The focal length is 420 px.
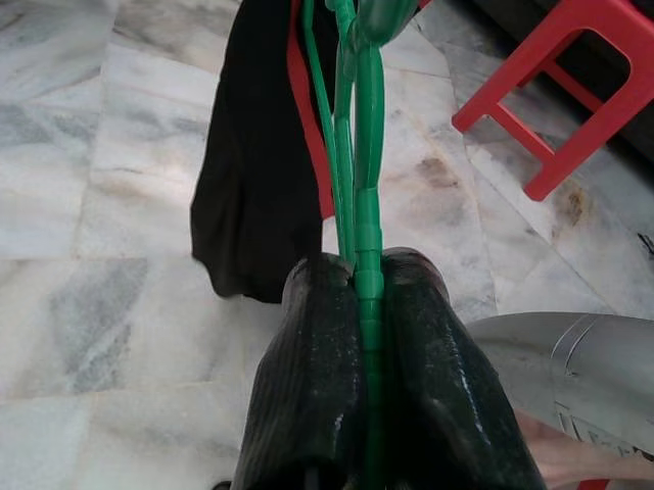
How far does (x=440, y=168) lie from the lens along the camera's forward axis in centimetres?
107.5

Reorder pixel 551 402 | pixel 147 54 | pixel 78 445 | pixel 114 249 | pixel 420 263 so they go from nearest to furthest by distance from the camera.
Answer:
1. pixel 420 263
2. pixel 551 402
3. pixel 78 445
4. pixel 114 249
5. pixel 147 54

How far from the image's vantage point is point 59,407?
0.662m

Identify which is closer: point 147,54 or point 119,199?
point 119,199

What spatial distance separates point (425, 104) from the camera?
1.156m

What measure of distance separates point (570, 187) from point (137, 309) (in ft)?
3.805

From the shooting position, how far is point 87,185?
0.818m

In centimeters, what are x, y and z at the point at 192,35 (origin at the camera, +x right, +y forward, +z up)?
(-35.1, 103.3, 53.8)

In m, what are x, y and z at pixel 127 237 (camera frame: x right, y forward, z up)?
(-0.396, 0.797, 0.021)

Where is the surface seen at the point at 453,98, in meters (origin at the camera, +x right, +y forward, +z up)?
(0.352, 1.195, 0.435)

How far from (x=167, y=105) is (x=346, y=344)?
1008mm

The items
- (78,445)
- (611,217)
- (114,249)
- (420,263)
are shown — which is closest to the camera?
(420,263)

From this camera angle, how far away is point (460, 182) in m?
1.076

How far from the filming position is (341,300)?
2.76 inches

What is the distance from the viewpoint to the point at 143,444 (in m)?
0.672

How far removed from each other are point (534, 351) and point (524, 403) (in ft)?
0.170

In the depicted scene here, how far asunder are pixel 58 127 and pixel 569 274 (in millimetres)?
1233

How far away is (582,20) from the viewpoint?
84.5cm

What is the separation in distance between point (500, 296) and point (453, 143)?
434mm

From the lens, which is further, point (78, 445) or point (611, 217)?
point (611, 217)

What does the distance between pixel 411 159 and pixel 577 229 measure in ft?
1.641

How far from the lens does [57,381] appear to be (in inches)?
26.61

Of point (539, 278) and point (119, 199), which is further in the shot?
point (539, 278)
